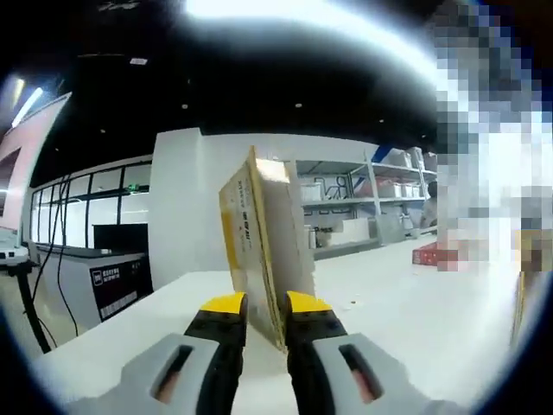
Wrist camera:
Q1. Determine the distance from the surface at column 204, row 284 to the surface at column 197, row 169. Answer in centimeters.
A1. 216.2 cm

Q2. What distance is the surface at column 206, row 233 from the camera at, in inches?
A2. 89.2 in

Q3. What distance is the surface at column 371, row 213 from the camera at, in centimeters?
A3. 257.2 cm

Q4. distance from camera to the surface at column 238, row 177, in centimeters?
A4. 24.2 cm

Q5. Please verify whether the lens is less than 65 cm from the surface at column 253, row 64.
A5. no

